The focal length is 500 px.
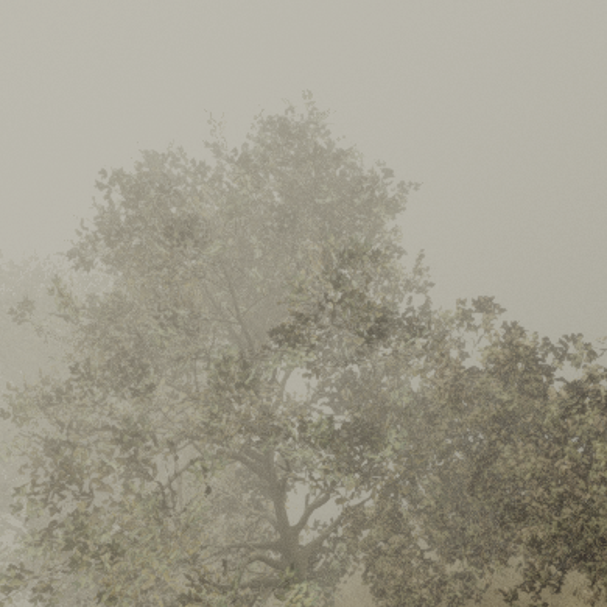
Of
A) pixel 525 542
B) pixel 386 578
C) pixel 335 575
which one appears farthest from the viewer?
pixel 335 575

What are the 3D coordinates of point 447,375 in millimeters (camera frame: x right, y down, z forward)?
(3317, 1641, 11186)

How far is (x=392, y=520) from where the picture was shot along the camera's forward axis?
1058cm

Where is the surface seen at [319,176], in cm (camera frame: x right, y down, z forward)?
(44, -312, 1222)

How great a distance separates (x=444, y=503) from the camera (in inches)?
454

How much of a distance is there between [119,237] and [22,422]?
3830 millimetres

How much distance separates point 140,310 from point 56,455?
11.2 feet

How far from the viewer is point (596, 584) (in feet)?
25.7

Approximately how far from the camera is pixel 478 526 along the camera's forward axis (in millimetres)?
10763

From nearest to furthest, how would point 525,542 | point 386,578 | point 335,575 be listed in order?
point 525,542
point 386,578
point 335,575

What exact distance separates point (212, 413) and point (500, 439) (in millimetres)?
5016

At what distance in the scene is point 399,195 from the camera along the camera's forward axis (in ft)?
43.5

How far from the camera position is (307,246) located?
11.0m

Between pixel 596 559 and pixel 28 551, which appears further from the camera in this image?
pixel 28 551

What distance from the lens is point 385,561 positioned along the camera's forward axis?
11.1m

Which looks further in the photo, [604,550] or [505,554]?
[505,554]

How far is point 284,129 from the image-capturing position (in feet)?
35.7

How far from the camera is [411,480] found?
470 inches

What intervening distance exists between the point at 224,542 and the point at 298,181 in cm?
990

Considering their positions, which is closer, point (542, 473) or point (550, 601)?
point (542, 473)

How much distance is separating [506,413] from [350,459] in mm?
3293

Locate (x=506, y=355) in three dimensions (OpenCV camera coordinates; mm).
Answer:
(3965, 1002, 9445)
